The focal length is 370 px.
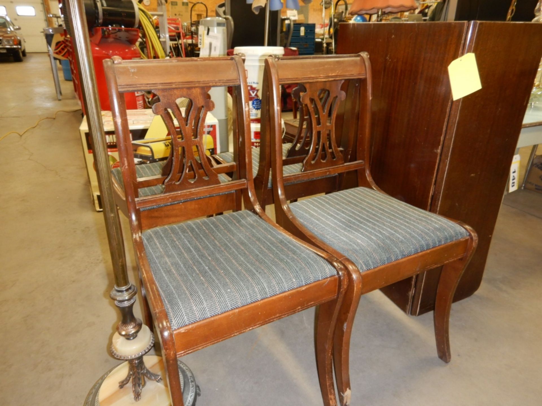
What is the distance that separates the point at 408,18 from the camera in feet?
6.52

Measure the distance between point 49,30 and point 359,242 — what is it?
14.0 ft

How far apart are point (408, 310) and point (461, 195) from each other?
19.4 inches

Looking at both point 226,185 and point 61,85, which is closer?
point 226,185

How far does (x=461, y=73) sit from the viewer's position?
1.02 metres

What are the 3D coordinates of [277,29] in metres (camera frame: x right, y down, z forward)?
(0.06, -1.56, 3.32)

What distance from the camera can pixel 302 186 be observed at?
1.39m

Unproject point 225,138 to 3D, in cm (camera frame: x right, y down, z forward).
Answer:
(-28, -40, 230)

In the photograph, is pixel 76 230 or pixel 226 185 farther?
pixel 76 230

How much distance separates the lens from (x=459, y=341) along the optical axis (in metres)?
1.31

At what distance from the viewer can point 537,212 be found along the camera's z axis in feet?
7.50

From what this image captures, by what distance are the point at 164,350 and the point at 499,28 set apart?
46.1 inches

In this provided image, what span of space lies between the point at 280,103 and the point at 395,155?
1.59ft

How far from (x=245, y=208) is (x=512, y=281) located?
1284mm

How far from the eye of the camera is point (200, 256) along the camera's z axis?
0.89 meters

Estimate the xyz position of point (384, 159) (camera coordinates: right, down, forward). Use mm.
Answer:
(416, -161, 1359)

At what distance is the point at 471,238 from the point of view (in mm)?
1041

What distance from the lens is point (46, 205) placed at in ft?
7.54

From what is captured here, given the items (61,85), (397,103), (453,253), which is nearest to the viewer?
(453,253)

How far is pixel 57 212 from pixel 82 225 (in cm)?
28

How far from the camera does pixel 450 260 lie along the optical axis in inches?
41.2

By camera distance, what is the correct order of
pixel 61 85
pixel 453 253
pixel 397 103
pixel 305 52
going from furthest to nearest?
pixel 61 85, pixel 305 52, pixel 397 103, pixel 453 253

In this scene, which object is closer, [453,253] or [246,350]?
[453,253]
